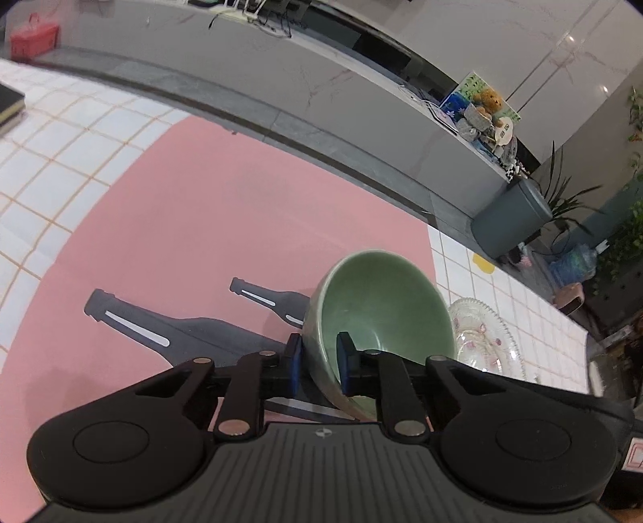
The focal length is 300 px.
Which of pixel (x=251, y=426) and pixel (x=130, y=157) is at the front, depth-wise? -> Pixel (x=251, y=426), by the look of it.
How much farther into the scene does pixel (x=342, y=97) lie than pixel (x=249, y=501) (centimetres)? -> Close to 102.1 cm.
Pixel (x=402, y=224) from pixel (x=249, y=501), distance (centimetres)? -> Roughly 31.6 cm.
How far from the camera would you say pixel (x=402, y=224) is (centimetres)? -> I'd estimate 32.5 cm.
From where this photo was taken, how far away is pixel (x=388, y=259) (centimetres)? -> Approximately 17.9 cm.
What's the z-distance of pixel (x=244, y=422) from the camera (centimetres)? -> The depth is 6.3 cm.
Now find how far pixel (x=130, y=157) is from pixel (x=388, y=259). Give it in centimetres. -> Around 21.7 cm, point to point.
